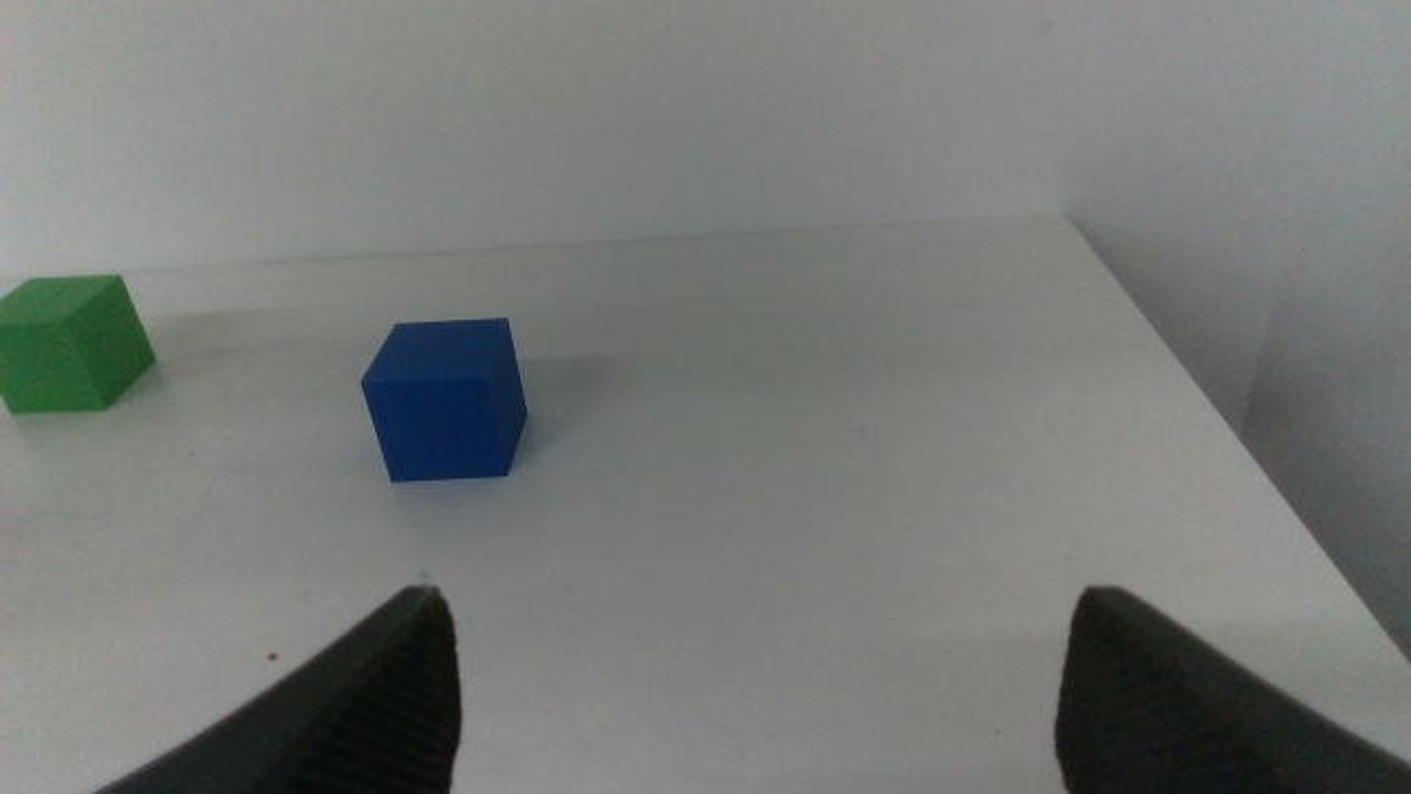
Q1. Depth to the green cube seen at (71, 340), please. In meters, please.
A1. 0.479 meters

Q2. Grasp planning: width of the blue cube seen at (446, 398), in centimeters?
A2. 6.9 centimeters

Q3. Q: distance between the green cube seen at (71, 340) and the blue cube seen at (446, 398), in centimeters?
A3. 21.3 centimeters

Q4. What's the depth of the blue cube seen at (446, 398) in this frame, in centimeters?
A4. 40.3 centimeters

